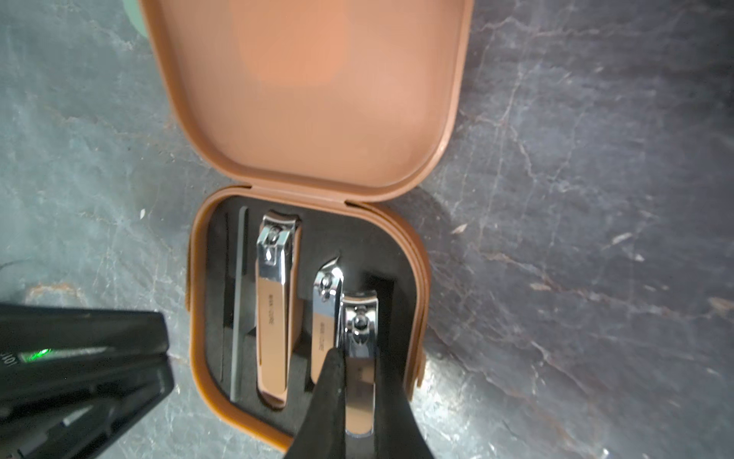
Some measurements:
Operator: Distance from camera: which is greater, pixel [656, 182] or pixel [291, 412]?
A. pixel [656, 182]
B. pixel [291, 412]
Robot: B
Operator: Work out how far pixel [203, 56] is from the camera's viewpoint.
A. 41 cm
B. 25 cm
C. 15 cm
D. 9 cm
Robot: D
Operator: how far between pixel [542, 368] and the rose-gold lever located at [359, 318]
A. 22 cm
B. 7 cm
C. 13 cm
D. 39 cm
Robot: B
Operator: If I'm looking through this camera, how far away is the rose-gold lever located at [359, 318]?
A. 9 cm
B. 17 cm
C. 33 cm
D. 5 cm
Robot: A
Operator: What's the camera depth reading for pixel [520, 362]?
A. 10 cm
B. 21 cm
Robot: A
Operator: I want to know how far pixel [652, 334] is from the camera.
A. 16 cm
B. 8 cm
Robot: B
